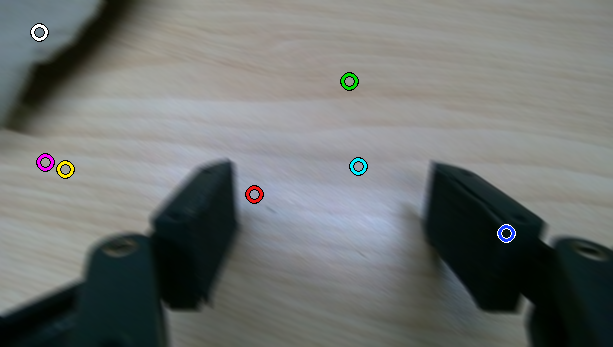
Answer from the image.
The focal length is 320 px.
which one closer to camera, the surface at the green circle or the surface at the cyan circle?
the surface at the cyan circle
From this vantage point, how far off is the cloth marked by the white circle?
13.6cm
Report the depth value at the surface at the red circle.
11.1cm
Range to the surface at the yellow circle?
11.6cm
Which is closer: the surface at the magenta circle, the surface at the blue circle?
the surface at the blue circle
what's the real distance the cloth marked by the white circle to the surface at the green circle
13.7cm
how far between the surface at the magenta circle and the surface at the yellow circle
0.9cm
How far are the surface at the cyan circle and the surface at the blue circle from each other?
6.0cm
